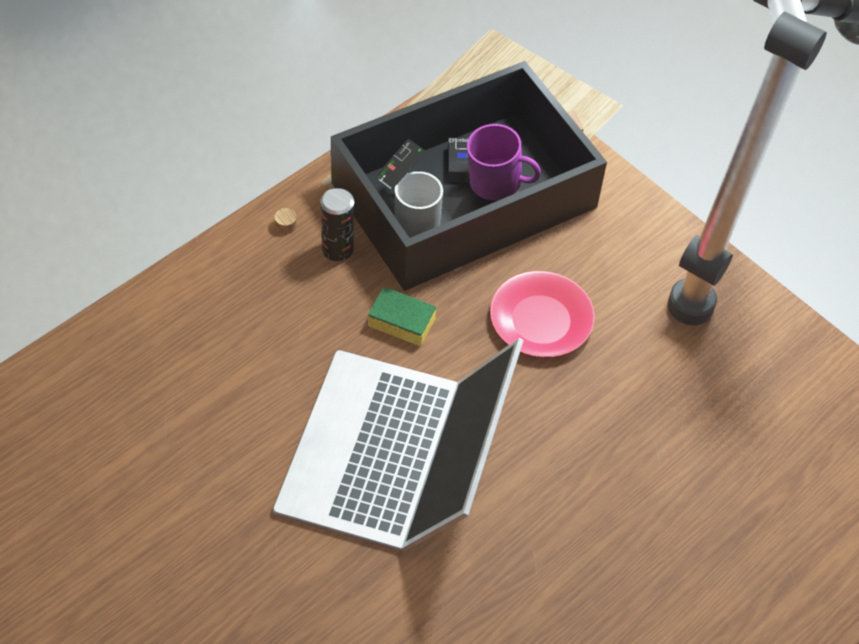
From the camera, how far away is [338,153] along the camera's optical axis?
96.17 inches

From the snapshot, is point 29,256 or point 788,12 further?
point 29,256

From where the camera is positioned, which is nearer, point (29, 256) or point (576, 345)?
point (576, 345)

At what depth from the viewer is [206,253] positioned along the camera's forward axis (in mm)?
2449

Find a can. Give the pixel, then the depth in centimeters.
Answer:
(337, 225), 236.5 centimeters

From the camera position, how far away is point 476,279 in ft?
8.012

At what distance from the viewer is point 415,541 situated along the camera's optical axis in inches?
83.21

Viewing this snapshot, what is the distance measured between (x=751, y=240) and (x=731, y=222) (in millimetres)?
1107

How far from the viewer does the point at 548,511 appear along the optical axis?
2205 mm

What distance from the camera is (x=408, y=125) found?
2.512 metres

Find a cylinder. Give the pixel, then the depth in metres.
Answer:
(285, 220), 2.463 metres

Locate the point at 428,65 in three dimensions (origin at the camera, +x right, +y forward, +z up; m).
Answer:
(-0.003, 3.571, 0.620)

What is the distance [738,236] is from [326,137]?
96.8cm

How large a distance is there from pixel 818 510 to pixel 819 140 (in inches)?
58.60

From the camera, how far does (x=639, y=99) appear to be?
11.609ft

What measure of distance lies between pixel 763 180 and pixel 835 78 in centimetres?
39.7

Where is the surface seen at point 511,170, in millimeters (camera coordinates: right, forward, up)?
(135, 2442, 250)

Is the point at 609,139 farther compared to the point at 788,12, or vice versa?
the point at 609,139

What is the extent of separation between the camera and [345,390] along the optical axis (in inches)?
90.39
